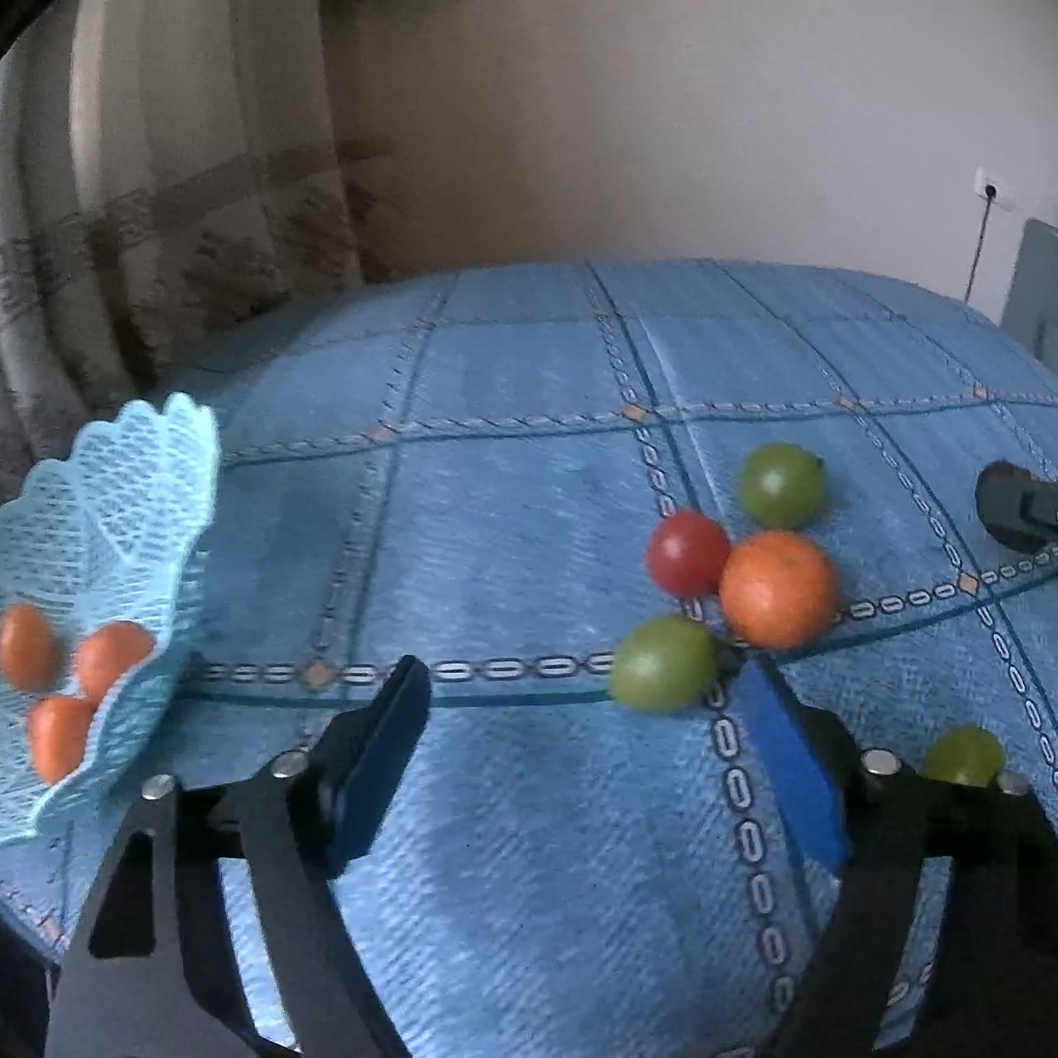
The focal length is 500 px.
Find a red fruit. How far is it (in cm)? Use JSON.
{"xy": [688, 548], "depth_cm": 15.7}
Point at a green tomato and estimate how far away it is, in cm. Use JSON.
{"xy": [666, 662], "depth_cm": 13.0}
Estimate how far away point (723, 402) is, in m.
0.250
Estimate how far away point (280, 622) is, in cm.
15.7
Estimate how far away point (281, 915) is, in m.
0.038
